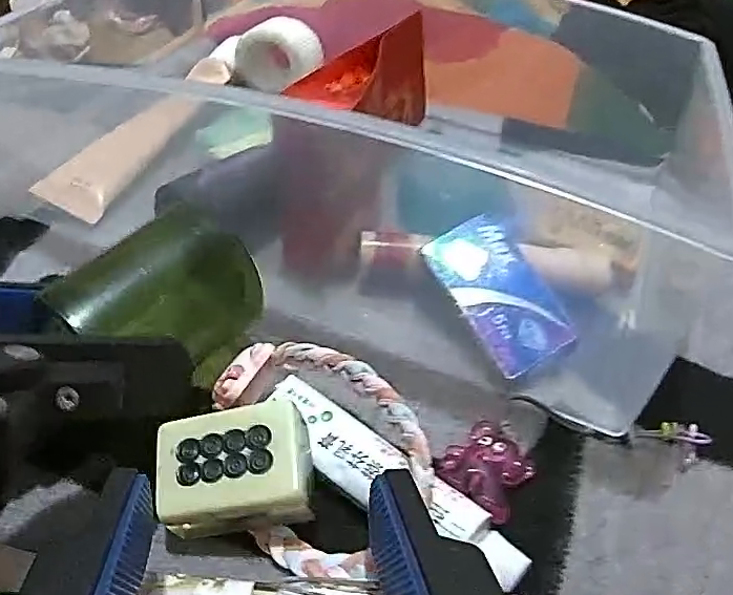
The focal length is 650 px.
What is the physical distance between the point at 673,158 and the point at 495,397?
0.14 metres

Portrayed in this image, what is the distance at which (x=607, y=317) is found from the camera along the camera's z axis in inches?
5.95

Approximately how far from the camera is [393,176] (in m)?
0.15

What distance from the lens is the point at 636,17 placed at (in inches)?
9.41

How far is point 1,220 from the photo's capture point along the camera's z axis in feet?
0.77

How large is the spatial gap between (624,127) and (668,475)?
6.48 inches

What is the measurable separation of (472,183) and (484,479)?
71mm

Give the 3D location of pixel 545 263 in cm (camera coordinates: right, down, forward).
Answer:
(4.2, -0.8, 14.9)

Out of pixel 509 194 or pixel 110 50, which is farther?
pixel 110 50

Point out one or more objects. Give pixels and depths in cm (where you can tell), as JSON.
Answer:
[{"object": "green mahjong tile", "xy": [236, 465], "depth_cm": 13.6}, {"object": "purple charm", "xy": [488, 463], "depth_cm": 15.8}, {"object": "blue packet", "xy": [499, 297], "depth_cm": 16.2}, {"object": "braided cord", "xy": [352, 405]}, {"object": "bin", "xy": [704, 137]}]

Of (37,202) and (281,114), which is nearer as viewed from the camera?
(281,114)

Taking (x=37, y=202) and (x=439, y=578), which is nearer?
(x=439, y=578)

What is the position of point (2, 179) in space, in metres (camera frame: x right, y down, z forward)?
(-0.138, -0.048, 0.220)

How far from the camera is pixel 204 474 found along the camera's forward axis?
135 millimetres

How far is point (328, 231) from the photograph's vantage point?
0.17 meters

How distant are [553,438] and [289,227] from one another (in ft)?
0.31

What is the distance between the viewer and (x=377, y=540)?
0.372 ft

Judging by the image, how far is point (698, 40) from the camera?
22.9cm
